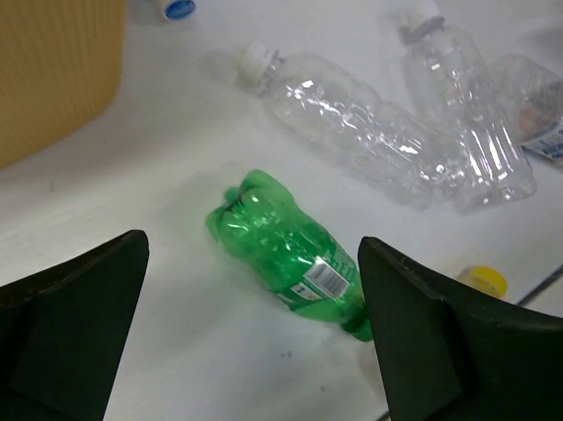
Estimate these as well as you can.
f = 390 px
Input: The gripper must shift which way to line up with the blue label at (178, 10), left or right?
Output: Left.
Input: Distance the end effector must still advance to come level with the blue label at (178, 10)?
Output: 22.8 cm.
